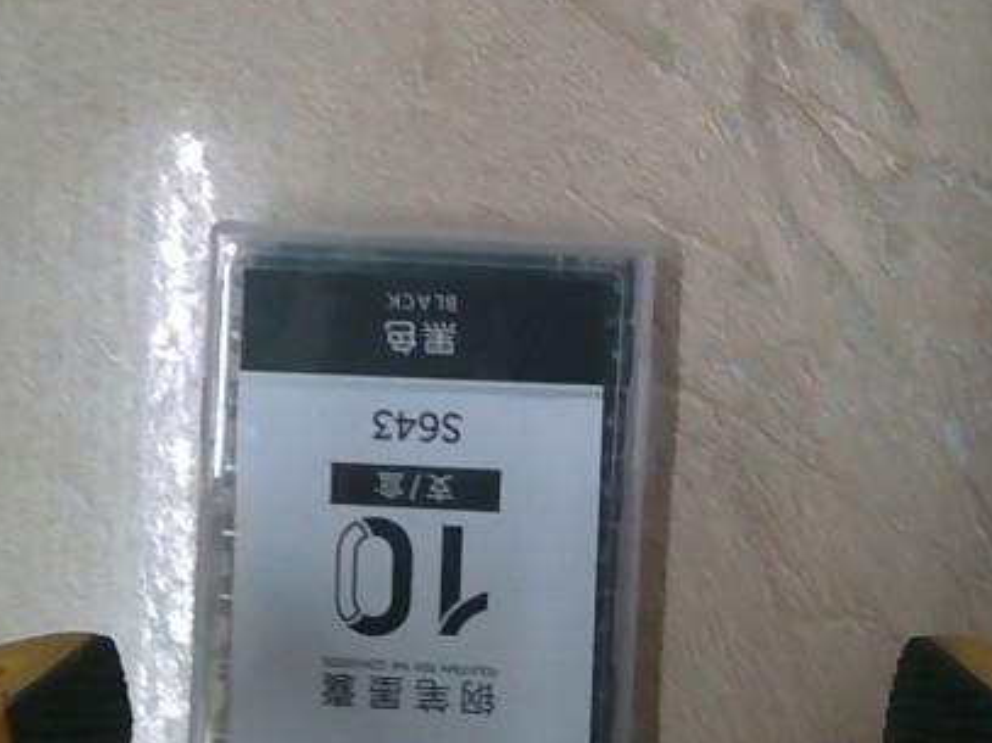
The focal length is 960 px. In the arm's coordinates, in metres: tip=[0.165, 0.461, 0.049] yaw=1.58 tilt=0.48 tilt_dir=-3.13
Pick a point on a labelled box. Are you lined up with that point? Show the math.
Labelled box: pixel (422, 585)
Where the gripper would land: (509, 607)
Gap right in the picture ~ -0.011 m
Gap up in the picture ~ 0.003 m
Picture right, in the arm's axes = (cos(yaw), sin(yaw)) = (cos(1.58), sin(1.58)) = (-0.009, 1.000)
Picture up, in the arm's axes = (-sin(yaw), cos(yaw)) = (-1.000, -0.009)
Move = gap right * picture right + gap up * picture up = -0.011 * (-0.009, 1.000) + 0.003 * (-1.000, -0.009) = (-0.003, -0.011) m
Target = tip + move = (0.165, 0.461) + (-0.003, -0.011) = (0.162, 0.450) m
Distance to move = sqrt((-0.003)**2 + (-0.011)**2) = 0.011 m
Lined up (within 0.02 m)? 0.011 < 0.02, so yes
